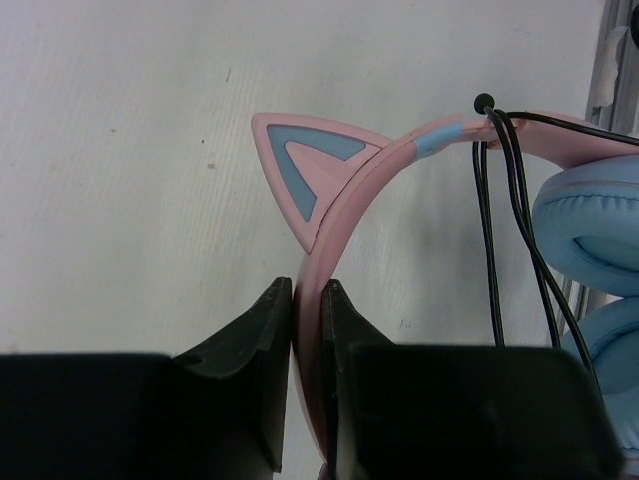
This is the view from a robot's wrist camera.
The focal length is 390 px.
### Is a pink headband visible? (yes/no)
yes

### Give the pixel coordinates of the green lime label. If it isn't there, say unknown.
unknown

### Point to a cat ear. If it isn't there, say unknown.
(300, 165)

